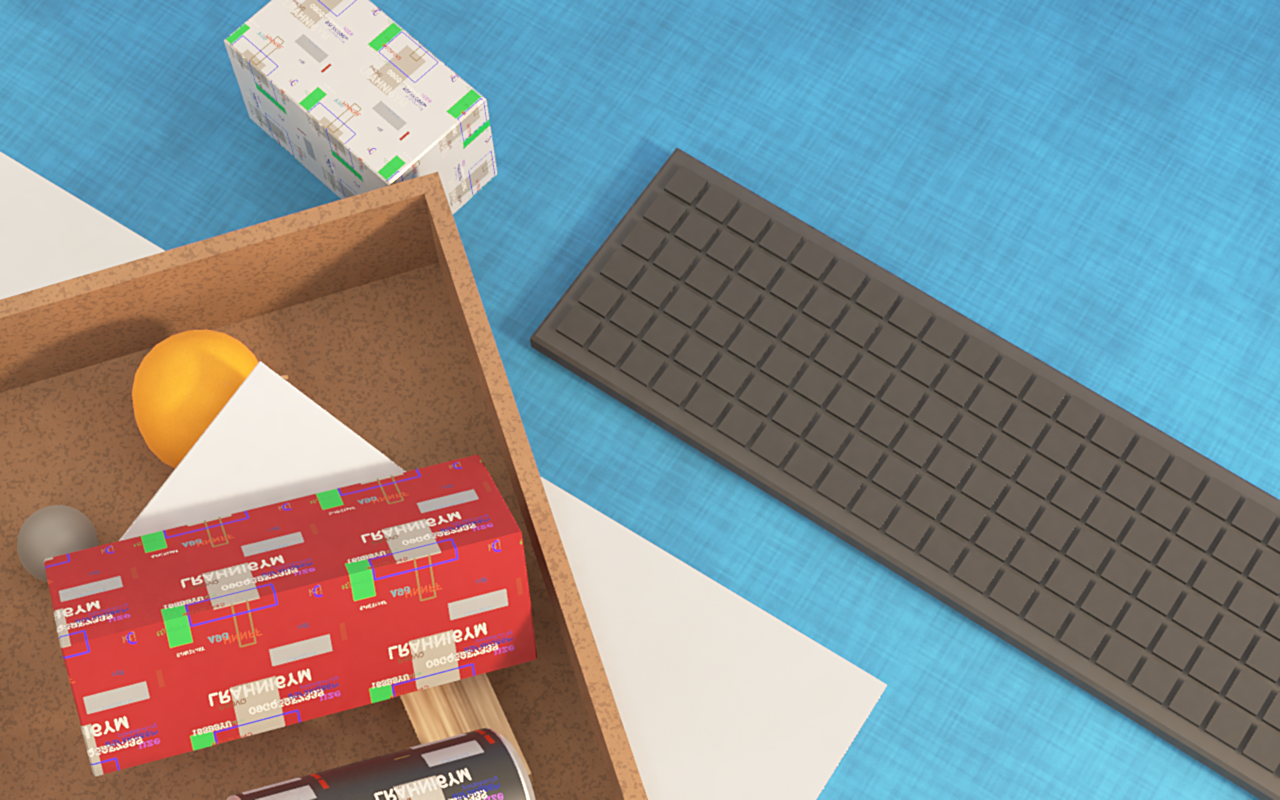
Looking through the camera, the box at x=360, y=99 is about 1106 millimetres away.
From the viewpoint of this photo, the ball at x=53, y=537 is 1055 millimetres away.
The z-distance from the camera to pixel x=1114, y=416 is 1101 millimetres.
From where the picture was taken, pixel x=208, y=687 is about 974 millimetres away.
The vector from the box at x=360, y=99 to the ball at x=53, y=537 has a length of 255 millimetres.
